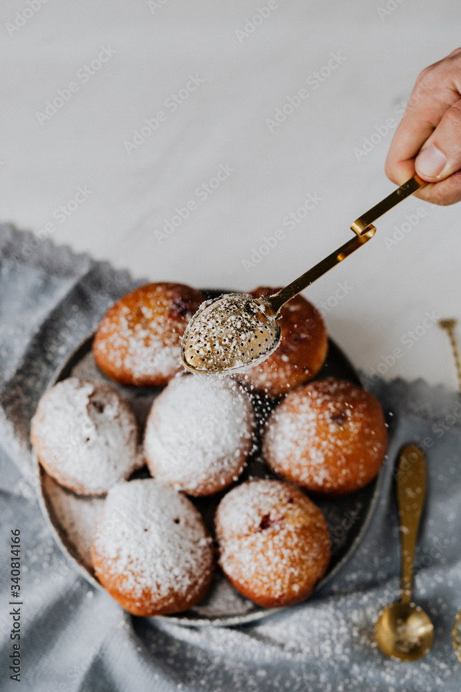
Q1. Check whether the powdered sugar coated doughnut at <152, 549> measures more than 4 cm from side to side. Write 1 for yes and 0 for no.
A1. 1

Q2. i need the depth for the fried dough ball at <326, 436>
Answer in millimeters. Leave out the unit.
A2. 476

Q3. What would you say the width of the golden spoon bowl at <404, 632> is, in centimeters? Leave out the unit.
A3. 3.3

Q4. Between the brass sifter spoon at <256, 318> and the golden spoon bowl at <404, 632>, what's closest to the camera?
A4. brass sifter spoon

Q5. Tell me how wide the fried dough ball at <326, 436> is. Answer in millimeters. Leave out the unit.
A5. 69

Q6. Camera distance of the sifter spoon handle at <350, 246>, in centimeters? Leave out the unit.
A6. 40.1

